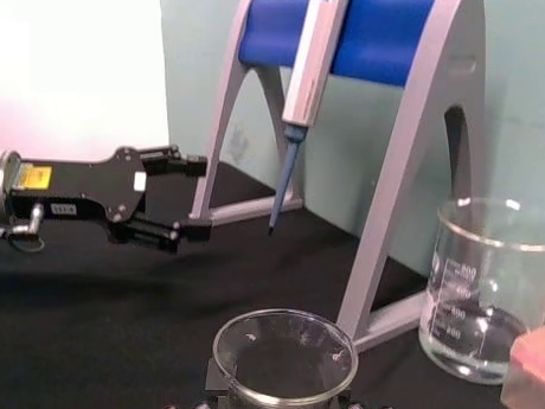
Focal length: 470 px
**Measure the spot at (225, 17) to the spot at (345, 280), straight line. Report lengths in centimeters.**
Roughly 50.9cm in a straight line.

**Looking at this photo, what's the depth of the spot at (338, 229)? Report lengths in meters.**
I'd estimate 0.605m.

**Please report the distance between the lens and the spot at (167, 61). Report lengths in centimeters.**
The camera is 104.2cm from the spot at (167, 61).

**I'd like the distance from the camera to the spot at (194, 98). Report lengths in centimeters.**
Roughly 95.1cm from the viewpoint.

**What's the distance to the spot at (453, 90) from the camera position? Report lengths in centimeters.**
Depth: 33.4cm.

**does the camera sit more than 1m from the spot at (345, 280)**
No

